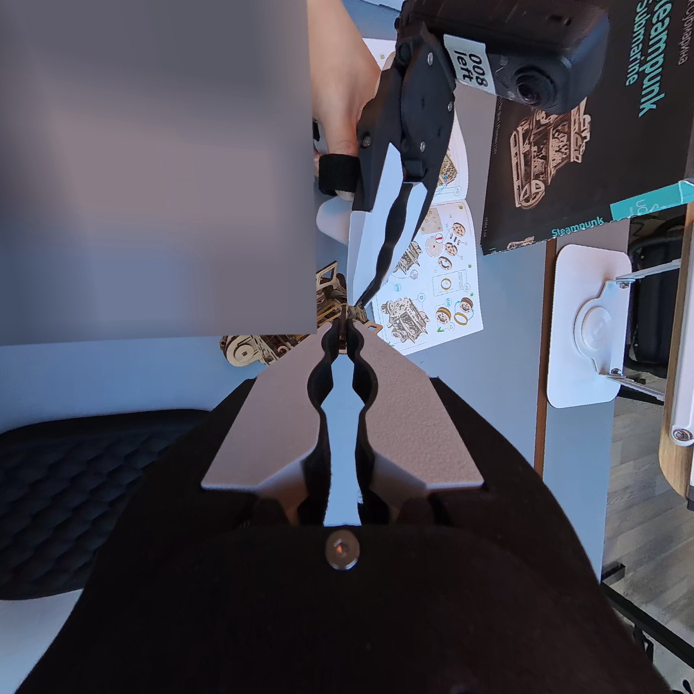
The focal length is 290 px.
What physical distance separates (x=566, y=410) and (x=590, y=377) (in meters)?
0.063

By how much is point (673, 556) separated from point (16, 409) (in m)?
3.730

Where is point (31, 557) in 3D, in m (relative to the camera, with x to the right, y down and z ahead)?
(-0.222, 0.148, 0.205)

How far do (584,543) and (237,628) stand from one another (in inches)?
25.68

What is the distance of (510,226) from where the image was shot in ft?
0.997

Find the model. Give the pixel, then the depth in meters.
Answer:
(255,349), 0.216 meters

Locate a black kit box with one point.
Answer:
(582, 131)

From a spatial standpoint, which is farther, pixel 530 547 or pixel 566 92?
pixel 566 92

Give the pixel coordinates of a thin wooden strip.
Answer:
(342, 323)

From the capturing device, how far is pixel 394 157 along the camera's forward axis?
0.595 ft

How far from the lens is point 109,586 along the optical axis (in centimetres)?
4.9

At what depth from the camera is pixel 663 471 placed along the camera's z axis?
0.296 metres

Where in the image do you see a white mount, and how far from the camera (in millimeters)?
(589, 323), 409 millimeters

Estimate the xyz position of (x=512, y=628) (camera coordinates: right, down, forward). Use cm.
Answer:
(2.4, 4.0, 4.2)

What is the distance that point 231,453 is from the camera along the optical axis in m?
0.071

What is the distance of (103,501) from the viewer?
0.217 meters

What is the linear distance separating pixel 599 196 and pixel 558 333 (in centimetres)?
21.9

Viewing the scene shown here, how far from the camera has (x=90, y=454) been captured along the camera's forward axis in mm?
211

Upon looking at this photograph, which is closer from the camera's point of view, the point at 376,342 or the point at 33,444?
the point at 376,342

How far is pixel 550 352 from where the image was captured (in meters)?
0.398

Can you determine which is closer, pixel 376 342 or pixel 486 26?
pixel 376 342
